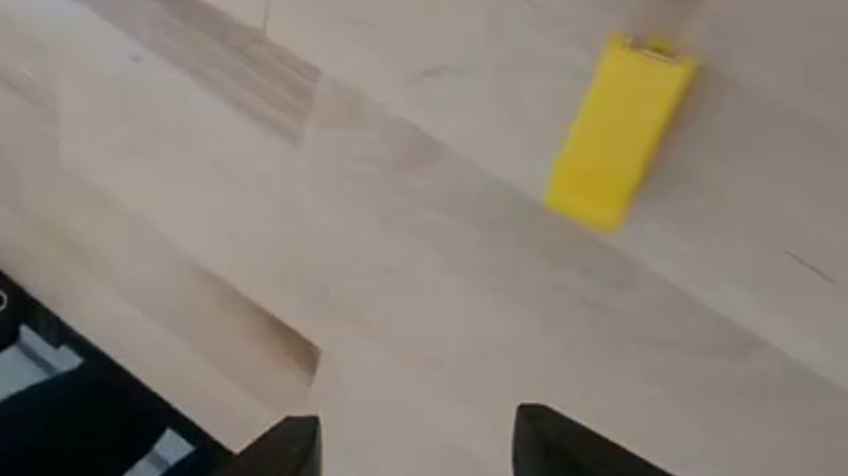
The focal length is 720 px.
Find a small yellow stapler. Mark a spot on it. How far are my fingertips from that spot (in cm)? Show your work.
Where the fingertips would meet: at (416, 433), depth: about 10.9 cm
Small yellow stapler: at (618, 127), depth: about 14.6 cm
Forward = object depth - fingertip depth = 14.6 - 10.9 = 3.7 cm
Right of the fingertips: about 4.5 cm
Down from the fingertips: about -5.6 cm
Distance = sqrt(forward^2 + right^2 + down^2) = sqrt(3.7^2 + 4.5^2 + (-5.6)^2) = 8.1 cm
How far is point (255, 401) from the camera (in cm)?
30.7
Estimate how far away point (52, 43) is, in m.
0.260
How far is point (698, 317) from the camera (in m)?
0.177
